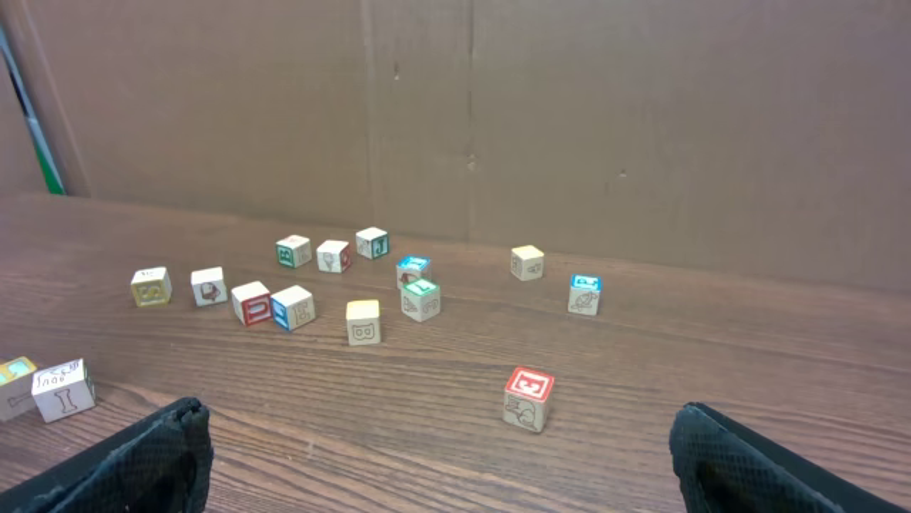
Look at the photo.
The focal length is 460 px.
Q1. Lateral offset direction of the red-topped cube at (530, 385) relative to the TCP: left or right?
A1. Right.

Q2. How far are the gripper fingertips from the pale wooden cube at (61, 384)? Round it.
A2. 38 cm.

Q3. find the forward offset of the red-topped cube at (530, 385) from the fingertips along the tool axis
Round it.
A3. 19 cm.

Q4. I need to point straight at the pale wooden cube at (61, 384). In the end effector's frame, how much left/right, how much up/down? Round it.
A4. Left: 29 cm / down: 16 cm.

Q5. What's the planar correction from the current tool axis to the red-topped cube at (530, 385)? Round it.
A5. Right: 6 cm / down: 15 cm.

